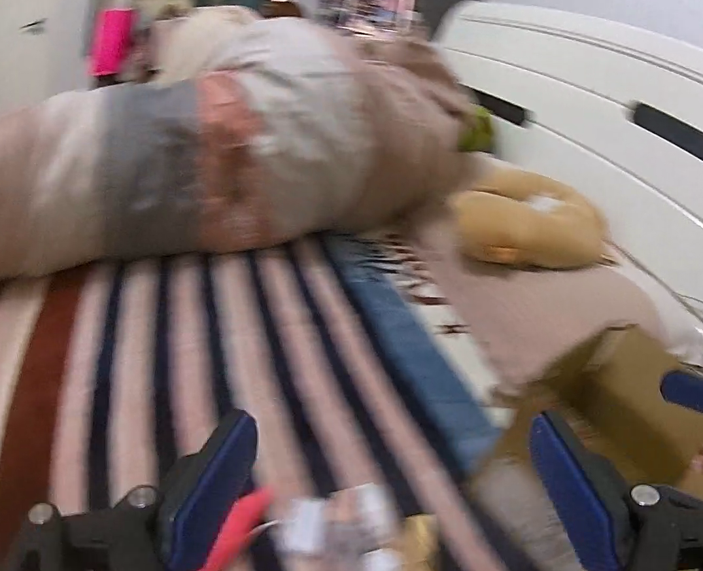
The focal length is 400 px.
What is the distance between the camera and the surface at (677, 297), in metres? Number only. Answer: 0.585
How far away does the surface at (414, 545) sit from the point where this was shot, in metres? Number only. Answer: 0.280
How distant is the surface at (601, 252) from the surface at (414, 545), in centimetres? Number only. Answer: 58.7
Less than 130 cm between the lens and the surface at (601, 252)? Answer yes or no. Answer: Yes
